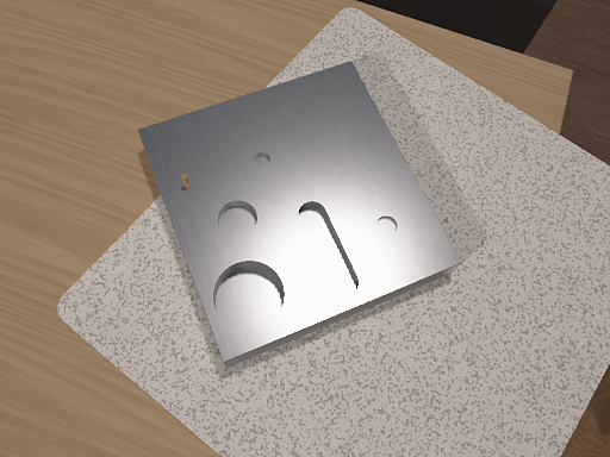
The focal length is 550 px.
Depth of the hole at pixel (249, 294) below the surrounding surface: 2 cm
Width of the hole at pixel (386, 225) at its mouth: 2 cm
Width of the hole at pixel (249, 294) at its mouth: 5 cm
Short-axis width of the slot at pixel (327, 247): 2 cm
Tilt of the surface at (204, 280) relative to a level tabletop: 0 degrees
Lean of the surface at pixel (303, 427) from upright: 90 degrees
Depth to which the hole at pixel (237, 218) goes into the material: 1 cm
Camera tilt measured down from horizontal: 68 degrees
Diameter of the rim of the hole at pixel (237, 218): 3 cm
